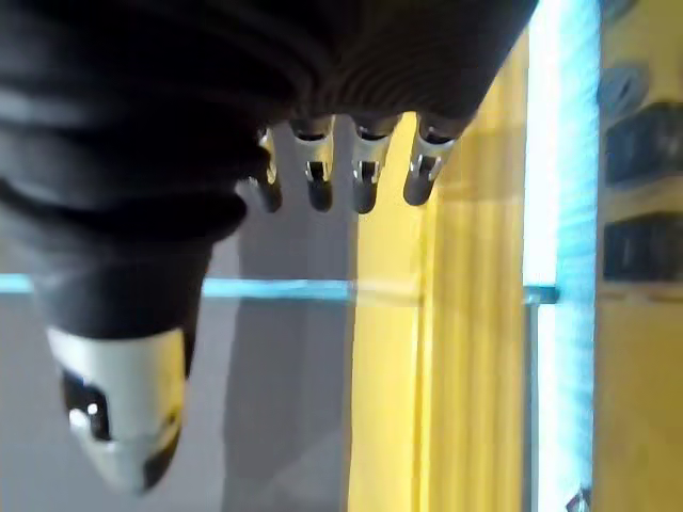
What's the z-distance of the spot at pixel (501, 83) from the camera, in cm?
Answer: About 16.9 centimetres.
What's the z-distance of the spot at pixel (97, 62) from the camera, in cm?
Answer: About 4.5 centimetres.
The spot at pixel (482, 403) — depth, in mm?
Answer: About 172 millimetres.
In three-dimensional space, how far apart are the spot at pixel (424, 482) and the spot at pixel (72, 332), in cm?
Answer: About 17.1 centimetres.
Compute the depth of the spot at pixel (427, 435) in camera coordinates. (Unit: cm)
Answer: About 17.0 centimetres.
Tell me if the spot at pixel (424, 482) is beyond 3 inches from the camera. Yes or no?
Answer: Yes.
